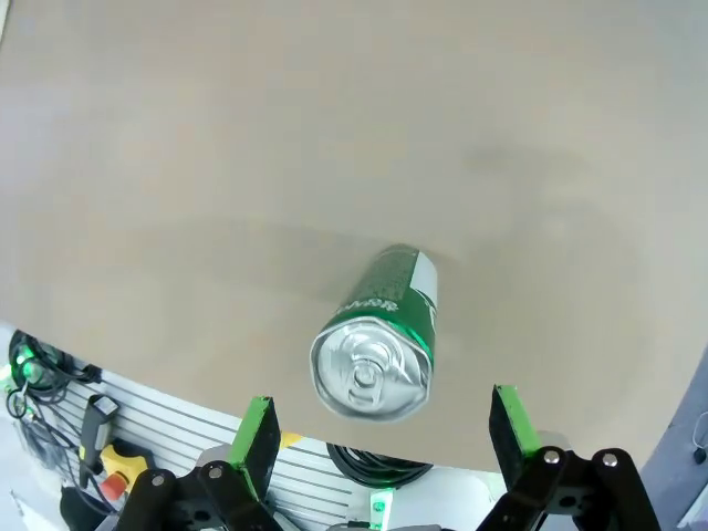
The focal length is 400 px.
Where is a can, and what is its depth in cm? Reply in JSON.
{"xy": [372, 358], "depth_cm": 15.8}
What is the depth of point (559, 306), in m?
0.248
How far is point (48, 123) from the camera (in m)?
0.286
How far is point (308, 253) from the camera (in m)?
0.272
